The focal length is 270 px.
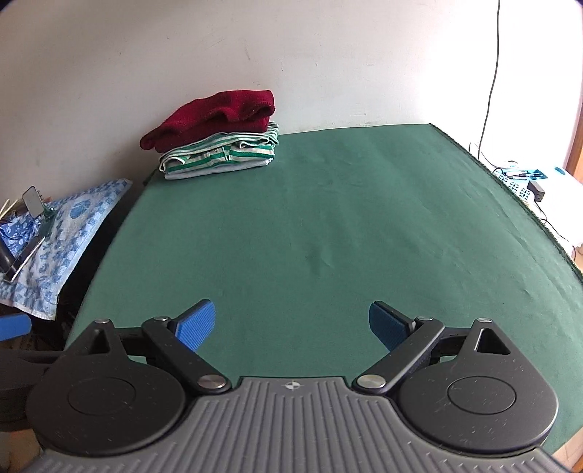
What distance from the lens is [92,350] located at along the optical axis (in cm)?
6.8

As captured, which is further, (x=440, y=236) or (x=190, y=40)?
(x=190, y=40)

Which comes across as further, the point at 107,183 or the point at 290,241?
the point at 107,183

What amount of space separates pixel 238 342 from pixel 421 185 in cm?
38.5

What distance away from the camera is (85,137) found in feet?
1.90

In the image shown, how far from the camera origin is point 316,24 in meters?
0.48

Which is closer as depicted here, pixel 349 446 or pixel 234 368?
pixel 349 446

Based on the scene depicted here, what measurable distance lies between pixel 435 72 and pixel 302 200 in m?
0.56

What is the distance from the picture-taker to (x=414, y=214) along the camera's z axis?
0.38 meters

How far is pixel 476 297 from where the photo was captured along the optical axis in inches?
10.16

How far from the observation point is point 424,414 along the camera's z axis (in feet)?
0.15

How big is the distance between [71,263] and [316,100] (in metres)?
0.66

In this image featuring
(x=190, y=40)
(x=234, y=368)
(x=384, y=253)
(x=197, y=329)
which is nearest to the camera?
(x=197, y=329)

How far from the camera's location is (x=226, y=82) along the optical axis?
0.56 meters

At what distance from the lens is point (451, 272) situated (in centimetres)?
29.0

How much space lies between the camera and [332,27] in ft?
1.60

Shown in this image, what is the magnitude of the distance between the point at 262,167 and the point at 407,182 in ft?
0.92

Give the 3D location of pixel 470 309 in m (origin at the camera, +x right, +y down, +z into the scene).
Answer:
(0.195, 0.075, 0.249)

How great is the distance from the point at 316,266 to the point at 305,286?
0.103ft

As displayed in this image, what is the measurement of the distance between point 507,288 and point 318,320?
240 millimetres

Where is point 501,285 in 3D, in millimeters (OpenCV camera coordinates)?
(258, 54, 262)

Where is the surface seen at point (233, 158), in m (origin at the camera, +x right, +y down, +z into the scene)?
(-0.114, -0.159, 0.497)

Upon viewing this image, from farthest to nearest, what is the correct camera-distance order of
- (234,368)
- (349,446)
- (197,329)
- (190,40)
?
(190,40) → (234,368) → (197,329) → (349,446)
